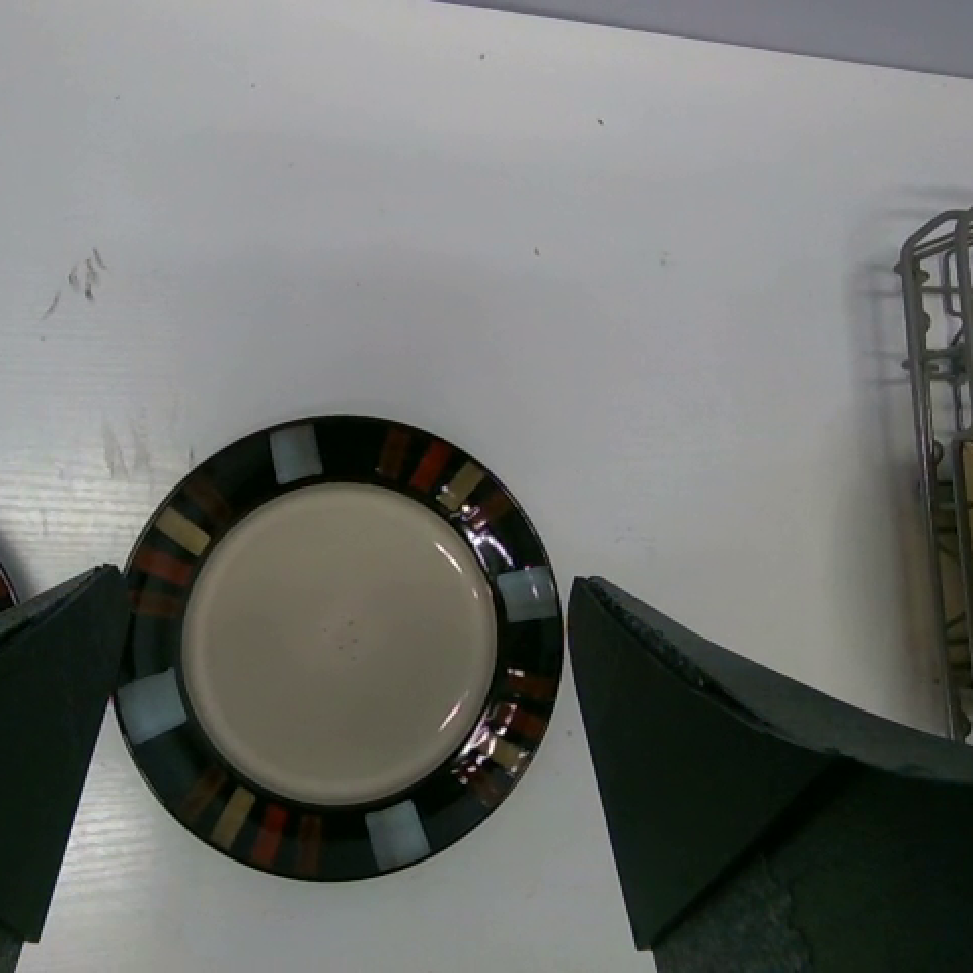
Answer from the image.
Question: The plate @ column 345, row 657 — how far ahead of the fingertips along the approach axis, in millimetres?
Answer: 108 mm

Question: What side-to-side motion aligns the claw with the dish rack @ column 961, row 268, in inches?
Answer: 12.5 in to the right

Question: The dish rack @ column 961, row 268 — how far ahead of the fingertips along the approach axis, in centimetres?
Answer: 28.4 cm

